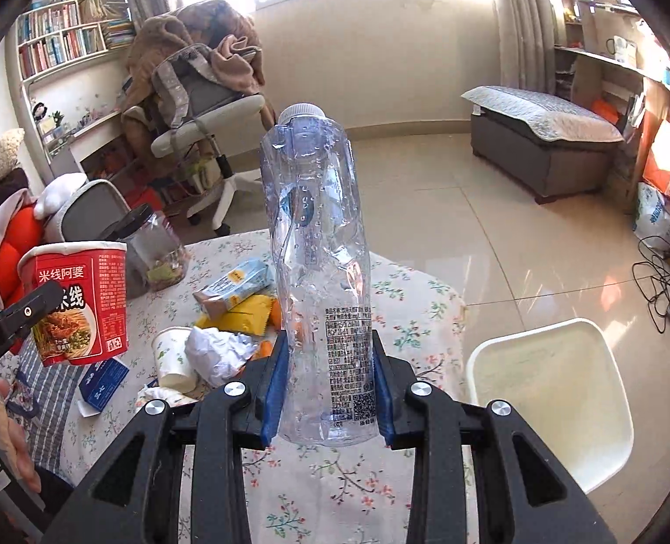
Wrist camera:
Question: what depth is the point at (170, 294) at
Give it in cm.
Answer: 45.7 centimeters

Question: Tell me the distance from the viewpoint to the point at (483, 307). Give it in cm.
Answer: 59.5 centimeters

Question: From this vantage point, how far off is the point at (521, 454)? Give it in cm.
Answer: 4.7 centimeters

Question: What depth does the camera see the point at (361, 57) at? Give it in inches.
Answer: 47.7 inches

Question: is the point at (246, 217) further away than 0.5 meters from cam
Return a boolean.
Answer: true

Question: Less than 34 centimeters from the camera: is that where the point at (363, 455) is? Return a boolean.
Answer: true

